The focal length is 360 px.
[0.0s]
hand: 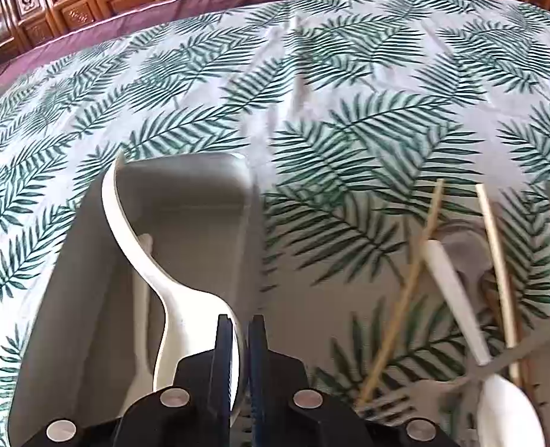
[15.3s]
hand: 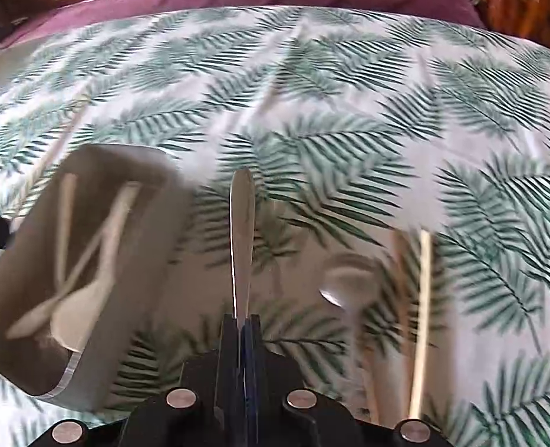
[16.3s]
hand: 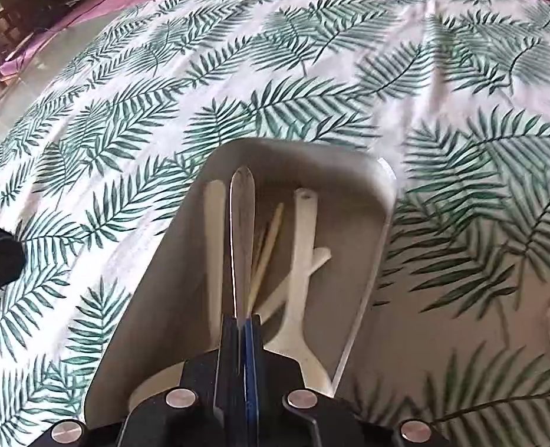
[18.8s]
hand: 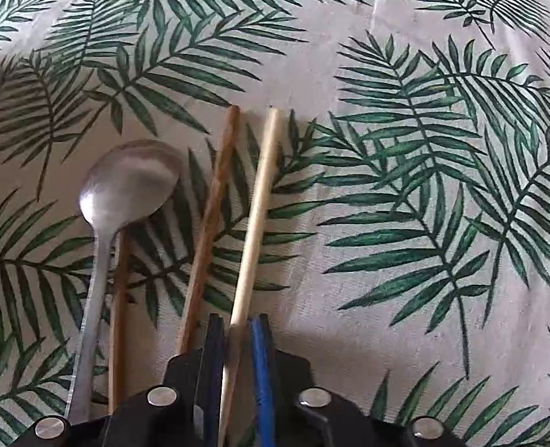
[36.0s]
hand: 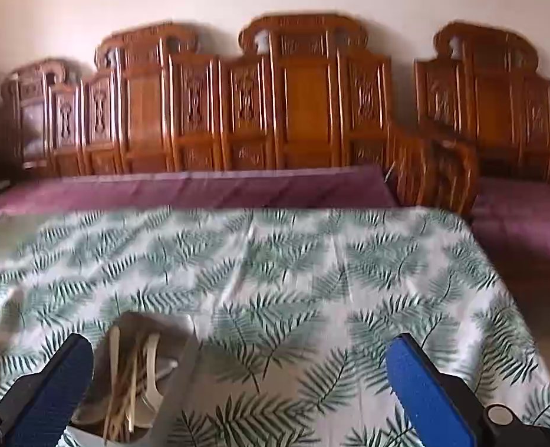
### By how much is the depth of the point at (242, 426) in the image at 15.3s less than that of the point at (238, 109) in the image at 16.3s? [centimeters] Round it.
27 cm

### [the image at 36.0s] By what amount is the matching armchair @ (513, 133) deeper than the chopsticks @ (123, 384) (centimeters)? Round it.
89 cm

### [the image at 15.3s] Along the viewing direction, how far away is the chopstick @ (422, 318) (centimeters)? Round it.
23 cm

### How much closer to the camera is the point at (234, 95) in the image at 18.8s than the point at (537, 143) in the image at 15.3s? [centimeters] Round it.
15 cm

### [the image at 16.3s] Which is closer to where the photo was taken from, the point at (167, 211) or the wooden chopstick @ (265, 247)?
The wooden chopstick @ (265, 247)

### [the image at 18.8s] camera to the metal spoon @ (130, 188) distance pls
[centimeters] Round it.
14 cm

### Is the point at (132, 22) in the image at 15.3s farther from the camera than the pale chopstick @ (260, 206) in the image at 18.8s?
Yes

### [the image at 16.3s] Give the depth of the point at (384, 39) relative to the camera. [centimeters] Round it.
35 cm

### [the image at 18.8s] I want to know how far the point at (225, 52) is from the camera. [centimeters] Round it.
18 cm

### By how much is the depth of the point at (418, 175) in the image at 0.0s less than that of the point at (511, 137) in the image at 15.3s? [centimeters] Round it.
7 cm

